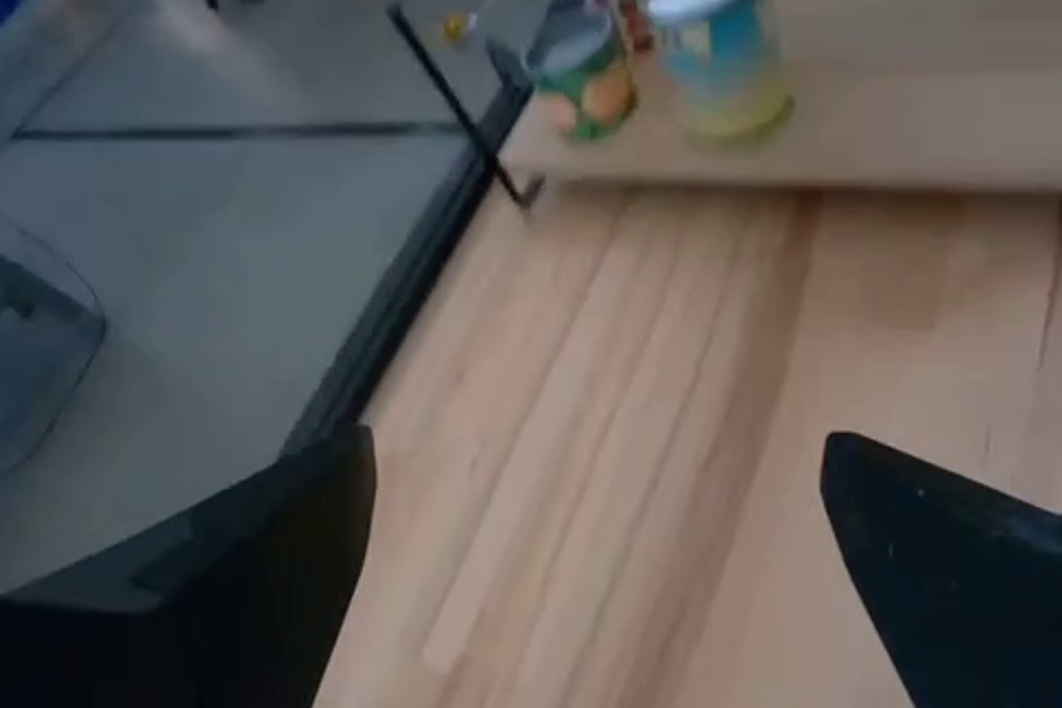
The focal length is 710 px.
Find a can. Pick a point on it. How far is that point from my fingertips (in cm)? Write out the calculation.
Where the fingertips would meet: at (616, 473), depth ≈ 11.0 cm
Can: at (709, 3), depth ≈ 35.0 cm
Forward = object depth − fingertip depth = 35.0 − 11.0 = 24.0 cm
Right of the fingertips ≈ 6.9 cm
Down from the fingertips ≈ -19.1 cm
Straight-line distance = √(forward² + right² + down²) = √(24.0² + 6.9² + (-19.1)²) = 31.4 cm
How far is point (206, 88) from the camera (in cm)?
325.3
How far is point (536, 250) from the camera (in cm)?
51.9
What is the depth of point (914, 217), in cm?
40.4
